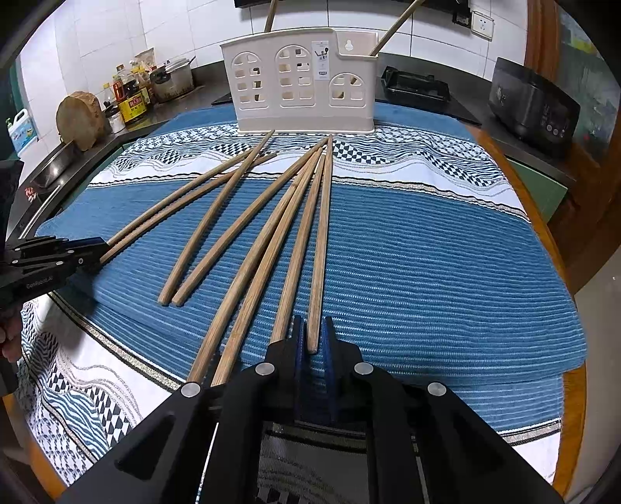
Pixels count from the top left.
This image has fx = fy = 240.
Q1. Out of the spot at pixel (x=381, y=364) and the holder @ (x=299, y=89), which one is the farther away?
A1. the holder @ (x=299, y=89)

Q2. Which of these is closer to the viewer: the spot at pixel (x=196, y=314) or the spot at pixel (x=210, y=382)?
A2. the spot at pixel (x=210, y=382)

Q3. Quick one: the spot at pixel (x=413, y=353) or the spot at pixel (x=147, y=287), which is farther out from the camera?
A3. the spot at pixel (x=147, y=287)

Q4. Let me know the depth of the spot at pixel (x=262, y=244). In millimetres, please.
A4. 158 mm

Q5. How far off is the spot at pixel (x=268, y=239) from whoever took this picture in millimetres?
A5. 163 mm

